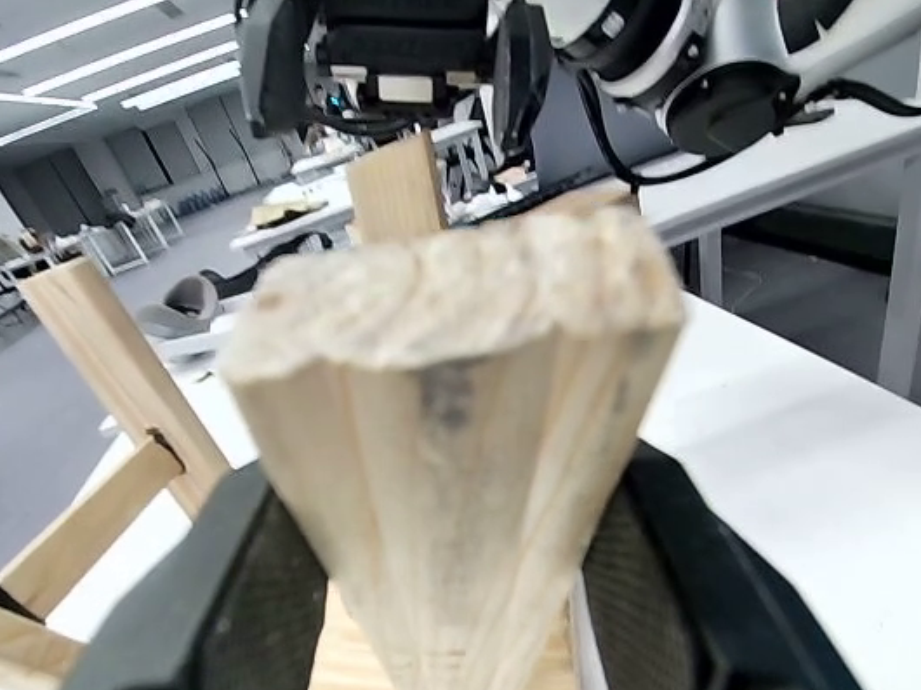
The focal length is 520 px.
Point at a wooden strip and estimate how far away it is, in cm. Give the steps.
Position in the image: (66, 551)
Opposite edges: (71, 508), (110, 546)
Span in the image = sqrt((110 - 71)^2 + (546 - 508)^2) = 54 px
Real span: about 2.2 cm
Distance from the camera = focal length * real span / span in the image = 520 * 2.2 / 54 = 21.2 cm
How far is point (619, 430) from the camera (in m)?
0.060
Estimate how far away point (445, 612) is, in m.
0.087
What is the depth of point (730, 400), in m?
0.355
